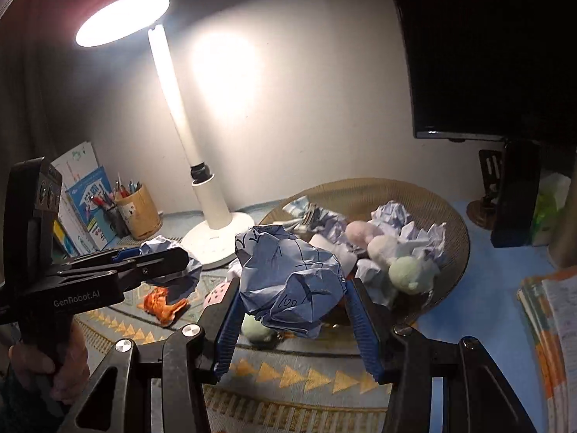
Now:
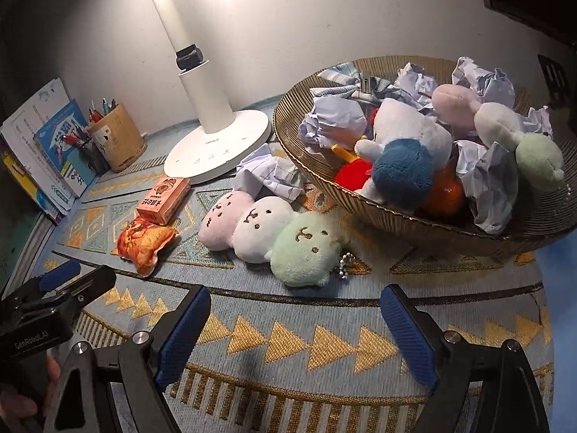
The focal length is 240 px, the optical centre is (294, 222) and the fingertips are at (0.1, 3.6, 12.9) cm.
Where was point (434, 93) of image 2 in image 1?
[346, 228]
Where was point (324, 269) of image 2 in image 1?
[268, 333]
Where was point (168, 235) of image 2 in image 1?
[182, 302]
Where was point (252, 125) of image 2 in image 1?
[243, 228]
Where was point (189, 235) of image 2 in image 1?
[196, 304]
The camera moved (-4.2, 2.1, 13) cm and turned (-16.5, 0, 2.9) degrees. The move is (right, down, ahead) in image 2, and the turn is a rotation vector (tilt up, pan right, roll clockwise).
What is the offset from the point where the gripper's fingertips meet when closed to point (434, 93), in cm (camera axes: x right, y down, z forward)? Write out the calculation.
In image 1: (346, 228)
Lens distortion: too large to triangulate
Estimated depth ≈ 13.3 cm
Right of the camera ≈ 10.1 cm
Down from the camera ≈ -9.2 cm
From the fingertips = (right, down, depth) − fingertips = (10.1, -9.2, 13.3) − (0.1, 3.6, 12.9) = (10.0, -12.8, 0.4) cm
Between the fingers? no
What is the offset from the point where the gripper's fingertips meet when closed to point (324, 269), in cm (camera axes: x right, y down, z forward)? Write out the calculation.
In image 1: (268, 333)
Lens distortion: too large to triangulate
Estimated depth ≈ 13.8 cm
Right of the camera = (x − centre x) × depth ÷ focal length = (324 − 294) × 13.8 ÷ 240 = 1.7 cm
Down from the camera = (y − centre y) × depth ÷ focal length = (269 − 222) × 13.8 ÷ 240 = 2.7 cm
From the fingertips = (right, down, depth) − fingertips = (1.7, 2.7, 13.8) − (0.1, 3.6, 12.9) = (1.6, -0.9, 0.9) cm
Between the fingers? maybe
